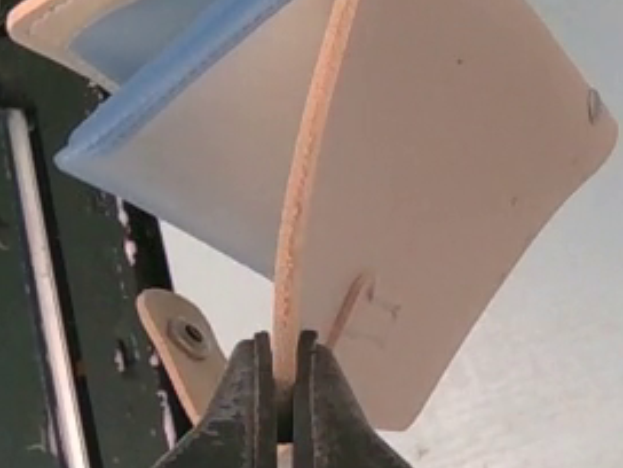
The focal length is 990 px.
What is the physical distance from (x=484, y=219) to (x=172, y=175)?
0.05 m

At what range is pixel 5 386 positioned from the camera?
0.44 meters

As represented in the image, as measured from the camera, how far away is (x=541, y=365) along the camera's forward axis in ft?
1.02

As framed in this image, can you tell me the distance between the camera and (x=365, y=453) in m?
0.10

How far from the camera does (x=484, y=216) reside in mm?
164

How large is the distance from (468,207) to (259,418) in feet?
0.21

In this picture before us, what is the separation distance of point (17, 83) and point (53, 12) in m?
0.33

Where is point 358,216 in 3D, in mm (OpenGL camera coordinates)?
(7, 2, -144)

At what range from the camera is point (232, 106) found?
0.15 meters

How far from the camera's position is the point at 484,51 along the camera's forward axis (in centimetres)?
14.8

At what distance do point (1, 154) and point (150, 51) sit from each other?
1.092ft

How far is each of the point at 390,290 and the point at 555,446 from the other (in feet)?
0.57

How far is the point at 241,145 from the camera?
0.15m

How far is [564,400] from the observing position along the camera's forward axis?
30.7 cm

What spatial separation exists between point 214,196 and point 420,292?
0.123 ft

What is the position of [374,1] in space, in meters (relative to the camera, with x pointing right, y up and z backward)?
(0.008, 0.031, -0.132)

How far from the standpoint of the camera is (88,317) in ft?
1.39

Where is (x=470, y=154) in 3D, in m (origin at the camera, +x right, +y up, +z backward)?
(0.025, 0.012, -0.155)
